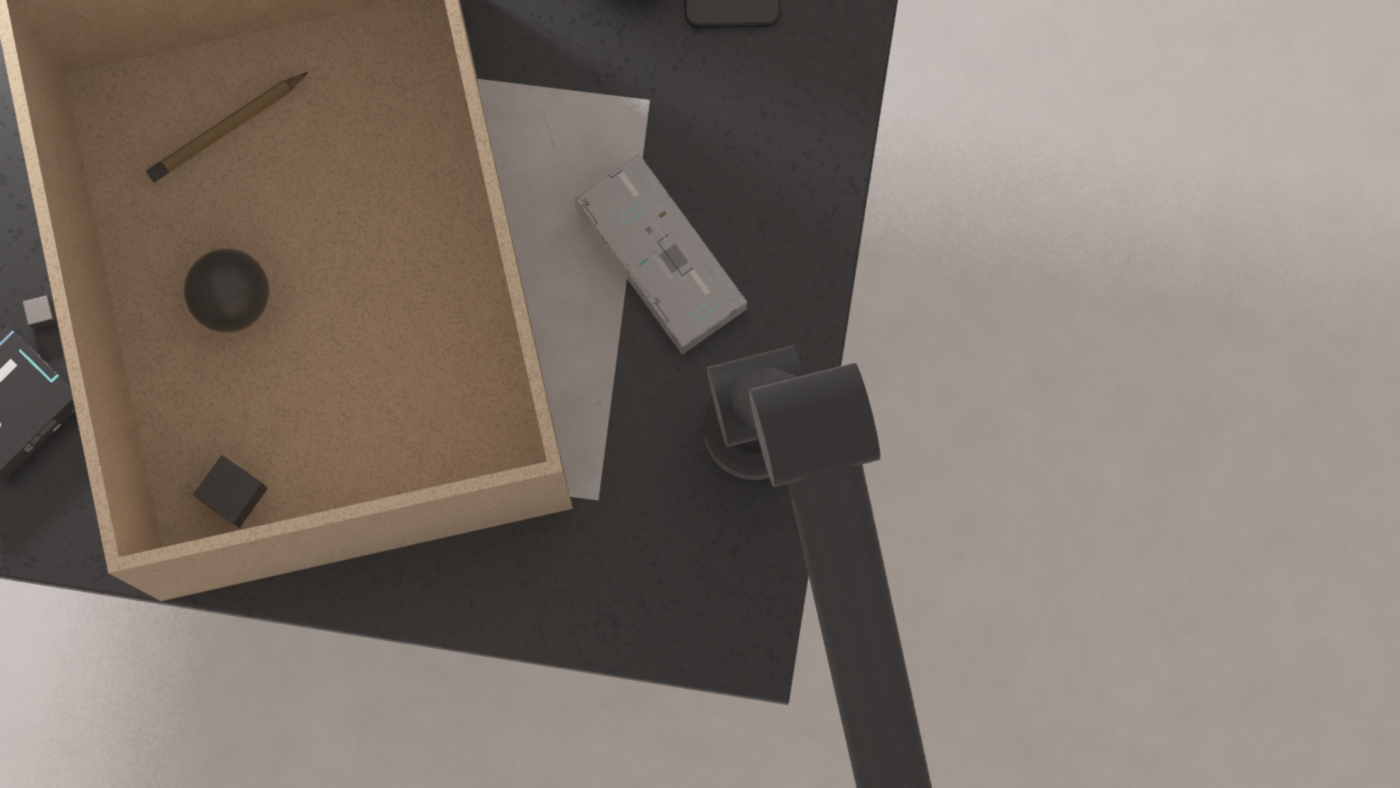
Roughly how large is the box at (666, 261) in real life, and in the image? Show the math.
True span ≈ 13.5 cm
Edge pixels: (605, 177), (715, 329)
Apparent span = √((715 - 605)² + (329 - 177)²) = 188 px
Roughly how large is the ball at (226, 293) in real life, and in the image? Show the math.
True span ≈ 5.9 cm
Edge pixels: (226, 248), (226, 332)
Apparent span = 332 - 248 = 84 px
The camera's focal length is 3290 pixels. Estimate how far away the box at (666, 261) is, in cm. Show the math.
Distance from the camera = focal length · true span / apparent span = 3290 · 13.5 / 188 = 236.2 cm
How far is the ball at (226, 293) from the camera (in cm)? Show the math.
Distance from the camera = focal length · true span / apparent span = 3290 · 5.9 / 84 = 231.1 cm
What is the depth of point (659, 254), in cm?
234.4
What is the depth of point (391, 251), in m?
2.373
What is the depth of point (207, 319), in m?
2.319
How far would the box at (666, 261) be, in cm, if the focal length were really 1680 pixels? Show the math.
Distance from the camera = focal length · true span / apparent span = 1680 · 13.5 / 188 = 120.6 cm
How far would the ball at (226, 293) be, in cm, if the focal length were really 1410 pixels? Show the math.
Distance from the camera = focal length · true span / apparent span = 1410 · 5.9 / 84 = 99.0 cm
